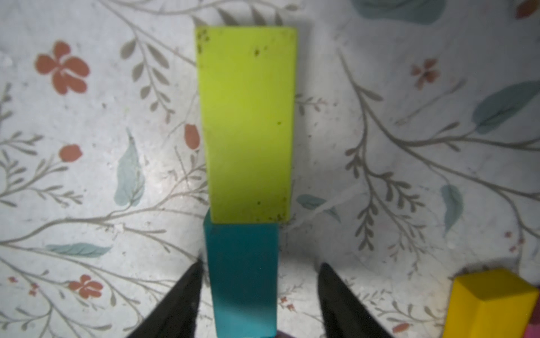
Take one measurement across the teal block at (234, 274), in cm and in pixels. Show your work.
Physical size ≈ 2.8 cm
Edge pixels: (209, 274), (277, 274)
Size in pixels = 277 - 209 = 68 px
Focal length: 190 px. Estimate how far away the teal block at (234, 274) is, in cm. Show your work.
Depth = focal length × physical size / size in pixels = 190 × 2.8 / 68 = 7.8 cm
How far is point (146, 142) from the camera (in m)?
0.075
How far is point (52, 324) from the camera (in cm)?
10.2
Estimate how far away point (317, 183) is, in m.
0.084
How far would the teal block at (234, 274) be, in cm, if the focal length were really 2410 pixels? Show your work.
Depth = focal length × physical size / size in pixels = 2410 × 2.8 / 68 = 99.2 cm
